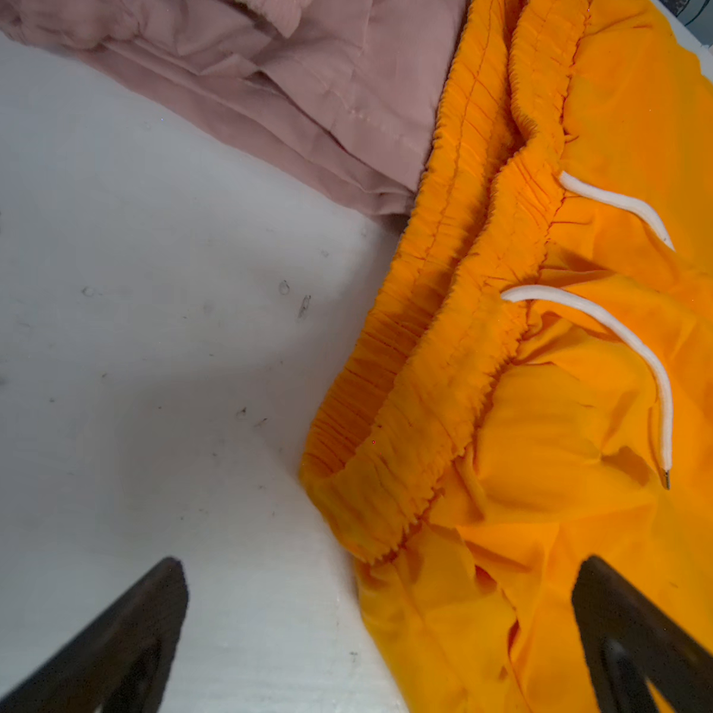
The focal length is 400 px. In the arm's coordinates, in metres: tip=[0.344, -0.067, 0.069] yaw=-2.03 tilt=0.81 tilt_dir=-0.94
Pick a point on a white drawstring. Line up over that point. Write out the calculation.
White drawstring: pixel (524, 293)
Spot straight below the gripper: (302, 534)
Offset right in the image ≈ 0.079 m
Offset up in the image ≈ 0.086 m
Image right, in the arm's axes = (cos(yaw), sin(yaw)) = (cos(-2.03), sin(-2.03)) = (-0.443, -0.896)
Image up, in the arm's axes = (-sin(yaw), cos(yaw)) = (0.896, -0.443)
Move = offset right * image right + offset up * image up = 0.079 * (-0.443, -0.896) + 0.086 * (0.896, -0.443) = (0.042, -0.109) m
Target = tip + move = (0.344, -0.067) + (0.042, -0.109) = (0.386, -0.176) m
Distance to move = sqrt(0.042^2 + (-0.109)^2) = 0.117 m
Lined up already (within 0.02 m)? 0.117 >= 0.02, so no
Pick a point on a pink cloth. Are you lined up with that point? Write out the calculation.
Pink cloth: pixel (311, 82)
Spot straight below the gripper: (302, 534)
Offset right in the image ≈ -0.011 m, after correcting for the viewing angle (in raw pixels, the point is right of the landing spot)
Offset up in the image ≈ 0.153 m
Image right, in the arm's axes = (cos(yaw), sin(yaw)) = (cos(-2.03), sin(-2.03)) = (-0.443, -0.896)
Image up, in the arm's axes = (-sin(yaw), cos(yaw)) = (0.896, -0.443)
Move = offset right * image right + offset up * image up = -0.011 * (-0.443, -0.896) + 0.153 * (0.896, -0.443) = (0.142, -0.058) m
Target = tip + move = (0.344, -0.067) + (0.142, -0.058) = (0.486, -0.125) m
Distance to move = sqrt(0.142^2 + (-0.058)^2) = 0.153 m
Lined up (within 0.02 m)? 0.153 >= 0.02, so no
